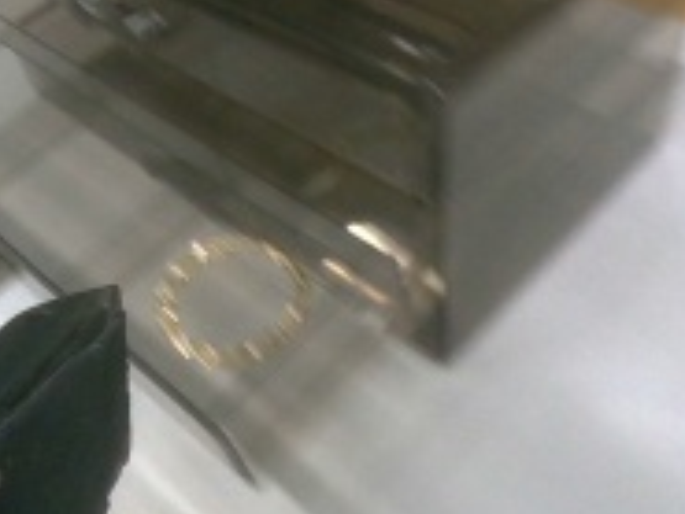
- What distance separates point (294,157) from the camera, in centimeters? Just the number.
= 22.9
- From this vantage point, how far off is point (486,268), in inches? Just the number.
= 9.4
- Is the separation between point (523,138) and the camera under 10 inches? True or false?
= true
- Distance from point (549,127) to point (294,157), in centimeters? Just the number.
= 7.1
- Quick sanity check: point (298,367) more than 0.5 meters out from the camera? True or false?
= false
